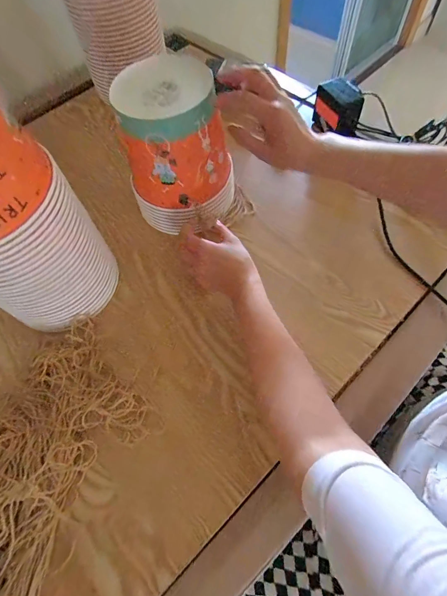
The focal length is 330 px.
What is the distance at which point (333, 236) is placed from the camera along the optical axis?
519mm

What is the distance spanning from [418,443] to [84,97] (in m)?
0.908

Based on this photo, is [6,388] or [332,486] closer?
[332,486]

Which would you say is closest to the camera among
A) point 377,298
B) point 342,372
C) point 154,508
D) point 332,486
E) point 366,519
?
point 366,519

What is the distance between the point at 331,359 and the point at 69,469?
34.6cm

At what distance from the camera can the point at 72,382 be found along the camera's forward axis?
41.9 centimetres

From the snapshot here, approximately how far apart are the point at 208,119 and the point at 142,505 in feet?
1.528

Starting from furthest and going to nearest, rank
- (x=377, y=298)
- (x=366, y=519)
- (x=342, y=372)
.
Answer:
(x=377, y=298)
(x=342, y=372)
(x=366, y=519)

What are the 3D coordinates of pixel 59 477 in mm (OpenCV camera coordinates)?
(-186, 204, 367)

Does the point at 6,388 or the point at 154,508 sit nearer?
the point at 154,508

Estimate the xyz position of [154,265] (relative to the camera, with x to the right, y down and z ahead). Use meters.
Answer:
(-0.108, -0.052, 0.514)

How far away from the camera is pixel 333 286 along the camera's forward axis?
492mm

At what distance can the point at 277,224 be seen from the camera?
21.75 inches

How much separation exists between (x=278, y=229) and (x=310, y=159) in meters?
0.151

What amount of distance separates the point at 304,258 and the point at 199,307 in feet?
0.616

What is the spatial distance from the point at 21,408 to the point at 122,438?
13.4 cm

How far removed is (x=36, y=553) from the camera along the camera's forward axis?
342 millimetres

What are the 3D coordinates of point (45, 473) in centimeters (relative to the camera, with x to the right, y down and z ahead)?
(-20.0, 19.7, 36.3)

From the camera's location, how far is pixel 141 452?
15.61 inches

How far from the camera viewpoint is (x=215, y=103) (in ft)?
1.264

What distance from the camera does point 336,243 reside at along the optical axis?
0.515 metres

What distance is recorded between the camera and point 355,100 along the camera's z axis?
569 mm

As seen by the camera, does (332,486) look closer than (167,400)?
Yes
